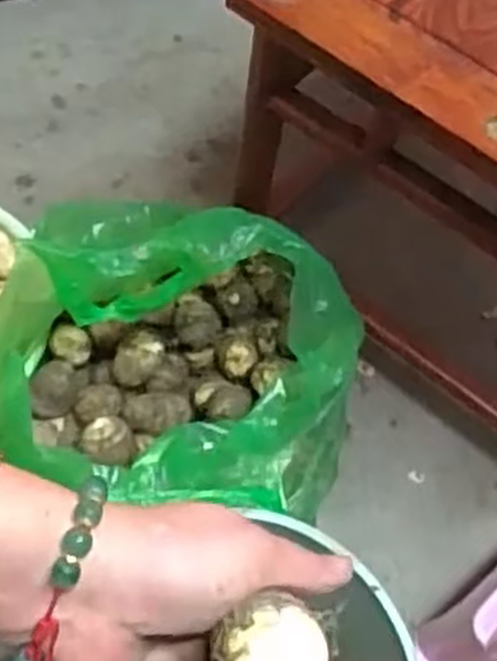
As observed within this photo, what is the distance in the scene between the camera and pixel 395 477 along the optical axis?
2.851 ft

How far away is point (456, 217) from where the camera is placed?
0.68 m

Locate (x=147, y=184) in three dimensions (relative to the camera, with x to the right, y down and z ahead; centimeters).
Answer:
(-12.2, -17.9, 103.0)

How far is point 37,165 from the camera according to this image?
1.01m

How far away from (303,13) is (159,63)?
0.55 meters

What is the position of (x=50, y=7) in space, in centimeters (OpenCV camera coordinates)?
(-27.0, -44.1, 112.8)

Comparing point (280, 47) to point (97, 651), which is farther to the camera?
point (280, 47)

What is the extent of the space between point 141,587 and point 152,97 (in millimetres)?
874

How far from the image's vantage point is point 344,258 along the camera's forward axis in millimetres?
1007

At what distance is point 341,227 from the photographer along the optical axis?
0.98m

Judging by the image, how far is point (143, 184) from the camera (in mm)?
1028

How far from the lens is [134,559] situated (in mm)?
321

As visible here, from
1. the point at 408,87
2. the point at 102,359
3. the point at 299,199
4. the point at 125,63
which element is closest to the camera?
the point at 408,87

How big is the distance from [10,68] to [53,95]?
69 millimetres

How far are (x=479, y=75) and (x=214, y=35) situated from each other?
610 mm

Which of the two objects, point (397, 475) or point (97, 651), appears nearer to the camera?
point (97, 651)

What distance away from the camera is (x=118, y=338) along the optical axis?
80.0 centimetres

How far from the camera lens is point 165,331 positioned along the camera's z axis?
2.685 feet

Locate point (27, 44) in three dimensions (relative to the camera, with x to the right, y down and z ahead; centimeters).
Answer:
(-28.8, -37.4, 108.4)

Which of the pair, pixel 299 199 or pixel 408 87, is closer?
pixel 408 87

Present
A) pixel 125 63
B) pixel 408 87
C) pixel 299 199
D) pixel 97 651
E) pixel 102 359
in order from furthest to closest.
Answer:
pixel 125 63, pixel 299 199, pixel 102 359, pixel 408 87, pixel 97 651

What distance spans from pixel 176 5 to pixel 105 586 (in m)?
0.99

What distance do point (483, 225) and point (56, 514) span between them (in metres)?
0.44
